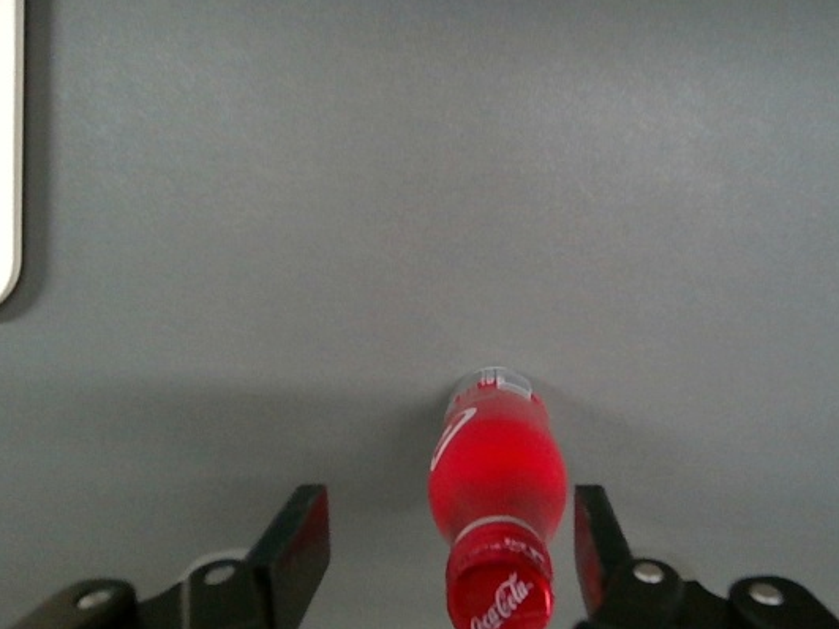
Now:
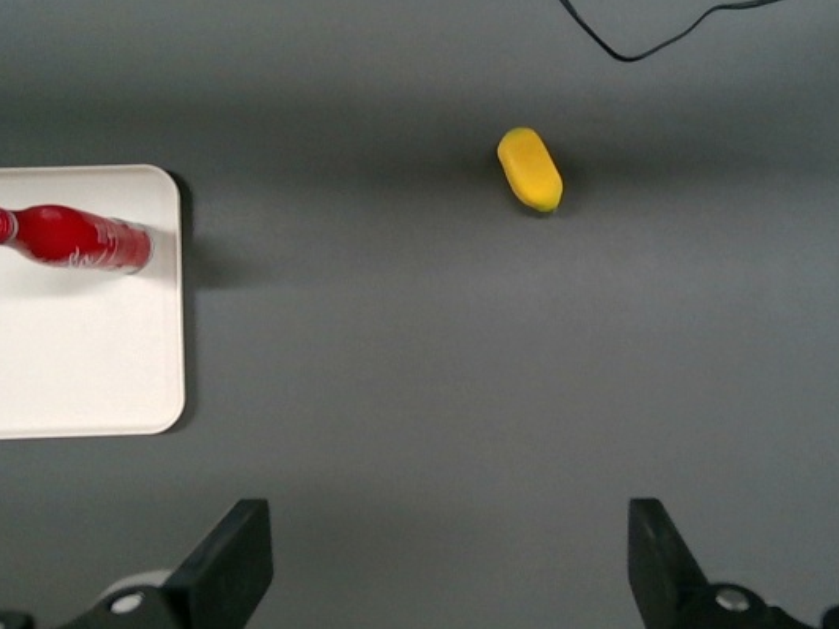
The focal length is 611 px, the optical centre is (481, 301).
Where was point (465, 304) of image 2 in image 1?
[561, 133]
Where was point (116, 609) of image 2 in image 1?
on the gripper
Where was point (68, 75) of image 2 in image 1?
out of view
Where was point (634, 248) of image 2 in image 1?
out of view
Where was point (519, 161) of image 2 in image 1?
out of view
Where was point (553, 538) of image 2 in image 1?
hidden
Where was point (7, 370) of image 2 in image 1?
out of view
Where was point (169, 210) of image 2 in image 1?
out of view
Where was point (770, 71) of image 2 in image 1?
out of view
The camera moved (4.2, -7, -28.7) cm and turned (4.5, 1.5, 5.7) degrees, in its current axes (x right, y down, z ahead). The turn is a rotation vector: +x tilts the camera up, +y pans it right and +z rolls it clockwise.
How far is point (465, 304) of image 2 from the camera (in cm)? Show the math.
Same point in image 1: (561, 133)
Lens distortion: small
Corrected for the turn = (561, 133) rotated by (-4.5, -1.5, -5.7) degrees = (529, 178)
Disparity in y = 178 - 304 = -126 px
Pixels from centre = 178 - 301 = -123 px
Depth = (focal length · move down - pixels from centre · move ahead) / disparity = (611 · (-7) - (-123) · (-28.7)) / (-126) = (-4277 - 3530.1) / (-126) = -7807.1 / (-126) = 62.0 cm
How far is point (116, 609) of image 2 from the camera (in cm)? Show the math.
Same point in image 1: it moves with the camera, so can't triangulate
Depth by eye ≈ 9.6 cm
